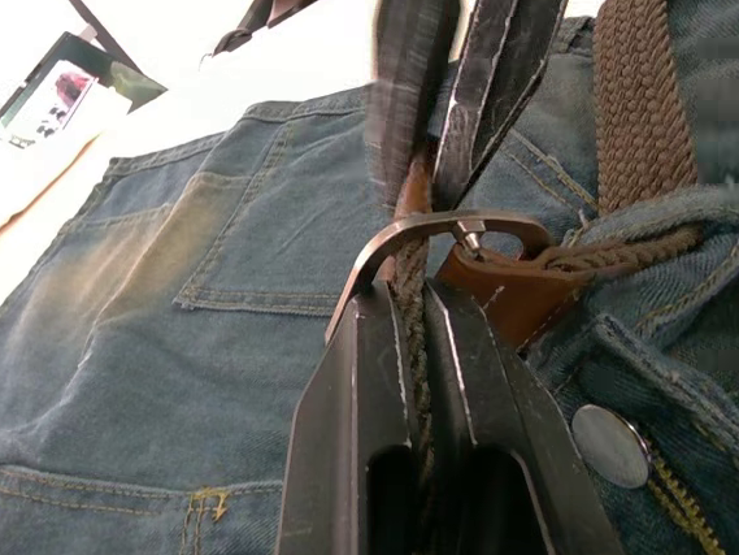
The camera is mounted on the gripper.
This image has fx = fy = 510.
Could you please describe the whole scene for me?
A pair of faded blue jeans lies on a pale surface, with a brown braided belt that has leather ends and a metal buckle. Dark gripper jaws are holding part of the belt near the buckle. A round metal button and a yellowish zip can be seen on the right.
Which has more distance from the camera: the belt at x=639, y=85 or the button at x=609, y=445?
the belt
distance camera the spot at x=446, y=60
97 millimeters
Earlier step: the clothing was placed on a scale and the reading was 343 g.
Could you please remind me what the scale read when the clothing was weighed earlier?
The scale read 343 g.
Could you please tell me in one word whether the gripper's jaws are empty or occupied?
Occupied
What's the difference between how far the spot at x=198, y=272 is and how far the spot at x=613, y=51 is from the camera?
91 millimeters
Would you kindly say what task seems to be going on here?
The gripper seems to be handling the buckle end of a brown braided belt on a pair of jeans.
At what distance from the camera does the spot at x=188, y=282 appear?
263 millimeters
